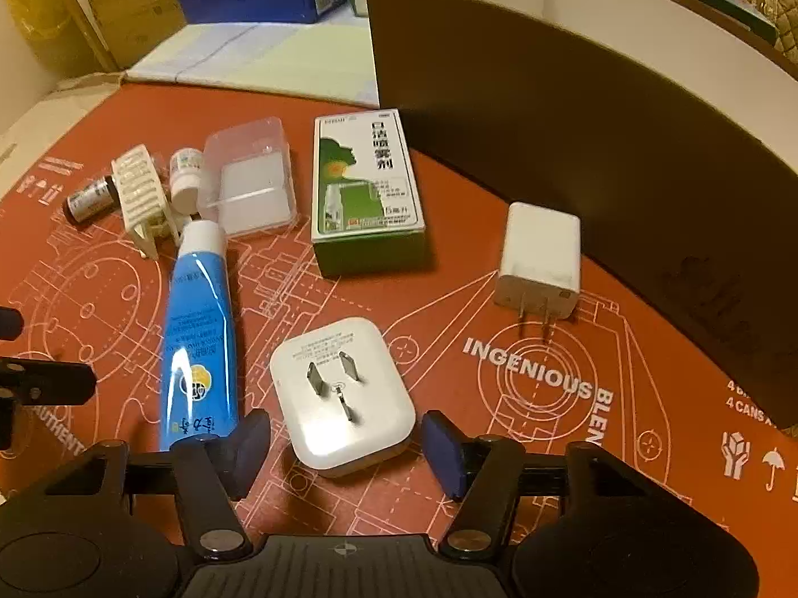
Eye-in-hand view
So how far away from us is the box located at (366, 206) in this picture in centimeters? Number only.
20.8
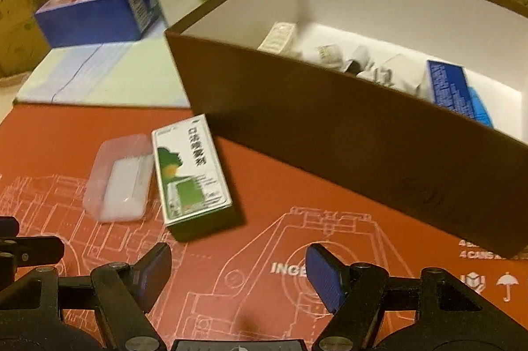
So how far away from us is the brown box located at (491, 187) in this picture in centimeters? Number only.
16.9
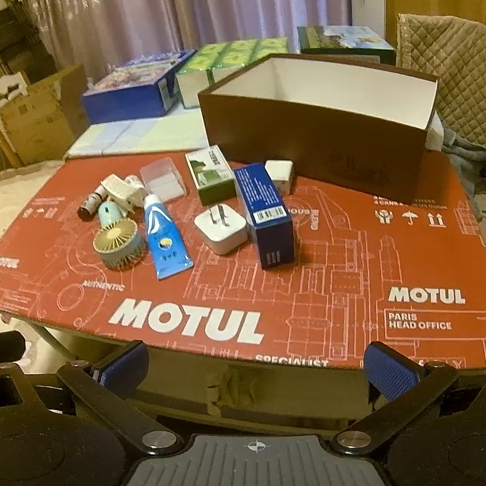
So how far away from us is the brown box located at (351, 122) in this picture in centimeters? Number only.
36.8
